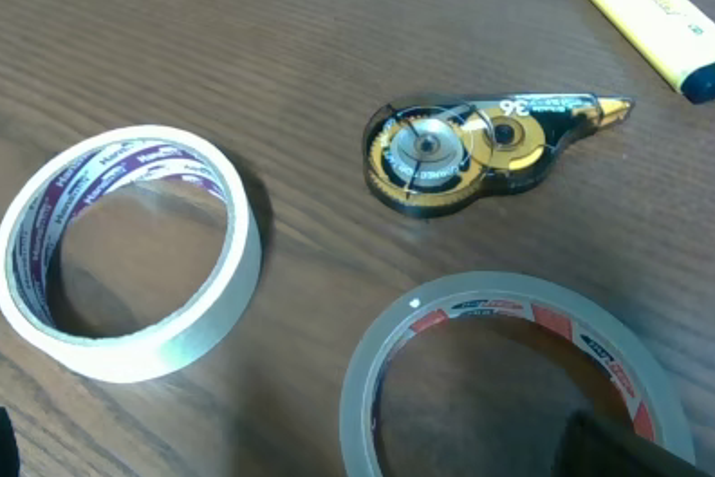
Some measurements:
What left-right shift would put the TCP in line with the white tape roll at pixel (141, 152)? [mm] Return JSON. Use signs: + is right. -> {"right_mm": -53}
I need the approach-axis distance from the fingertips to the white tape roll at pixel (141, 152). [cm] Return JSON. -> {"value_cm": 14.6}
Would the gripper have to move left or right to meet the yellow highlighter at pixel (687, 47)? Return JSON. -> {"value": "right"}
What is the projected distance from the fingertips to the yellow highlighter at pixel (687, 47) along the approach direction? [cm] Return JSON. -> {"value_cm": 15.5}
